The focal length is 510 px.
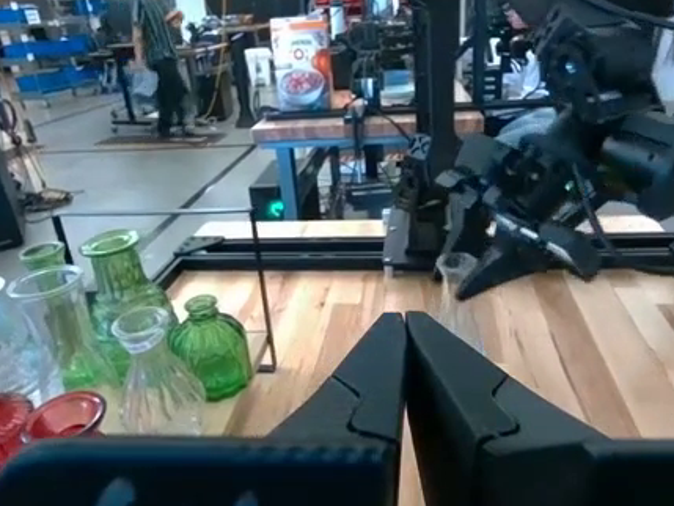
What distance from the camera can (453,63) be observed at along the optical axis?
23.14 inches

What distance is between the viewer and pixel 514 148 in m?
0.413

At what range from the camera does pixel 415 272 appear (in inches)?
28.07

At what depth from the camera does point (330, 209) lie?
270.4cm

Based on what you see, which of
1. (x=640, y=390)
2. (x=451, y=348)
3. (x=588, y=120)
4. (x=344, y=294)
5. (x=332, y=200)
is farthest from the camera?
(x=332, y=200)

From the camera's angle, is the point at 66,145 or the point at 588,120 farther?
the point at 66,145

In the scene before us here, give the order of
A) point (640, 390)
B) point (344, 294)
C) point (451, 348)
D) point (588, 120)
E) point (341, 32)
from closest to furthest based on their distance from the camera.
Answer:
point (451, 348) → point (588, 120) → point (640, 390) → point (344, 294) → point (341, 32)

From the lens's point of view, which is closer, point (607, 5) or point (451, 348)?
point (451, 348)

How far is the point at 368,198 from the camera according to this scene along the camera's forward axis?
8.955 ft

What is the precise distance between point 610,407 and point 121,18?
5.215 m

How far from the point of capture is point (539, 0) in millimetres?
435

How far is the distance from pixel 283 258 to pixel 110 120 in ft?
18.828

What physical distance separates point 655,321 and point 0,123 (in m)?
5.167

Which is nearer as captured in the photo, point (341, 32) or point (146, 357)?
point (146, 357)

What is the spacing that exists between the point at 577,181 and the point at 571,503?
1.396ft

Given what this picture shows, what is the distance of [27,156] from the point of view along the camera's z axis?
4.698 m

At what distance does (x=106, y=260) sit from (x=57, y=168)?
487.0 centimetres

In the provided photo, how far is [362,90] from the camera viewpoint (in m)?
1.767

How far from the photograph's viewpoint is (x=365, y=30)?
1.877 metres

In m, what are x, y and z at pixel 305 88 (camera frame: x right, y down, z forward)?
(-0.115, -0.612, 1.897)

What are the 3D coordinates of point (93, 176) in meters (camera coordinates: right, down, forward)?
(-2.031, -0.638, 4.334)

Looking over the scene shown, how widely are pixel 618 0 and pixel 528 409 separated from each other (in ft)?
1.582

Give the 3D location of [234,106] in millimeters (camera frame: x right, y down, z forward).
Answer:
(-1113, -1610, 5617)
